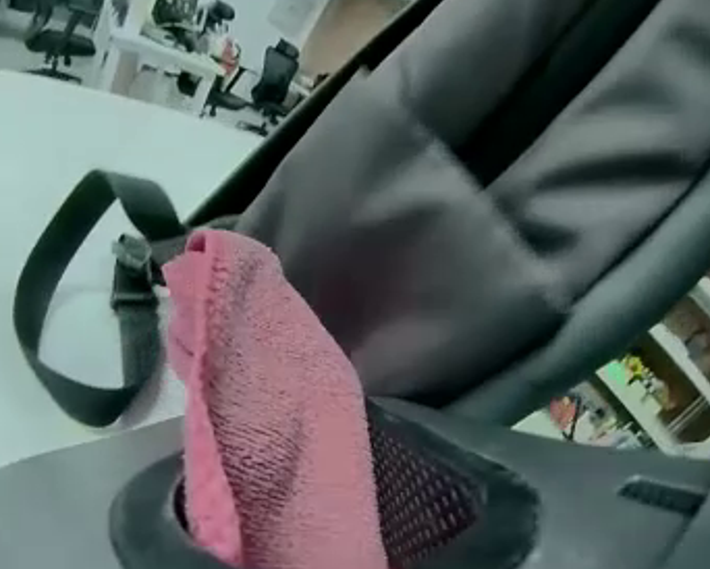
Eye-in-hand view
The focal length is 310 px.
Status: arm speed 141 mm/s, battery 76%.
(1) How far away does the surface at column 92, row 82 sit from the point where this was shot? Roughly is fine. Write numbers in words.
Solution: One hundred sixty-five centimetres.
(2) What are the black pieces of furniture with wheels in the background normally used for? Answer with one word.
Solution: Sitting
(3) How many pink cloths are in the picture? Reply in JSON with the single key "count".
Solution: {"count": 1}
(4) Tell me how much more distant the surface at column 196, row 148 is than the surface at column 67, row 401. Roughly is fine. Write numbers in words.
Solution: Thirty-two centimetres.
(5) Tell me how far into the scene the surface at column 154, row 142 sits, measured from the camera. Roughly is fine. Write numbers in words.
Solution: Thirty-seven centimetres.
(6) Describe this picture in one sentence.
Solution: A pink cloth is in front of a dark grey bag with a black strap on a white table, with office desks and chairs in the background.
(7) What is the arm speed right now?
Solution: The arm speed is 141 mm/s.
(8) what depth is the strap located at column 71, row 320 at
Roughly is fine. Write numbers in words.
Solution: Fifteen centimetres.
